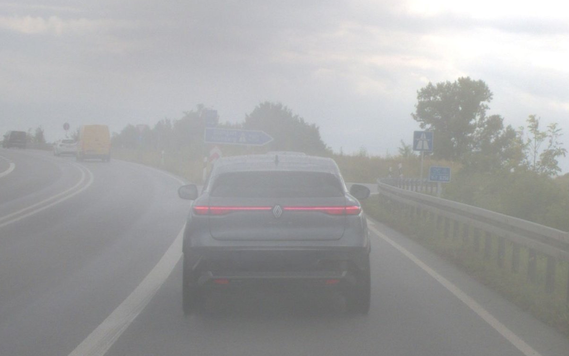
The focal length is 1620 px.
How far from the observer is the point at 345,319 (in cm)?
1391

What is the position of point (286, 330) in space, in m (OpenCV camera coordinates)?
(0.02, 1.30, 13.85)

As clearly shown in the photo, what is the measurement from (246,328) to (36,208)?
25.6 m

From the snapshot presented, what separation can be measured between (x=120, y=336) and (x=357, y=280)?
212cm

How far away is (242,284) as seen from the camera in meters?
13.9

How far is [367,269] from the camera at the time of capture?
13.9 m

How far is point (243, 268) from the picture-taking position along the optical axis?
13.9 metres

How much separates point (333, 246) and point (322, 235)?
127 mm

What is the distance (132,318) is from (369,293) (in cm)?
215

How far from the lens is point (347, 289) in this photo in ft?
45.6

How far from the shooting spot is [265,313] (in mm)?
13924

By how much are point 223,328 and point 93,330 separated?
1.10 m

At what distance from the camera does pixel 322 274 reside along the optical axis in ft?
45.6

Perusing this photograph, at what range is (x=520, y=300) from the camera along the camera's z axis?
16.8 metres

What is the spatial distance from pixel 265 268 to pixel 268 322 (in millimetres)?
472

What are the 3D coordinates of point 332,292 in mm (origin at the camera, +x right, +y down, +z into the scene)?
(417, 975, 13936)

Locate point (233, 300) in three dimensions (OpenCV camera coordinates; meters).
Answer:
(-0.43, 1.05, 13.90)

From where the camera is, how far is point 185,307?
1389 centimetres
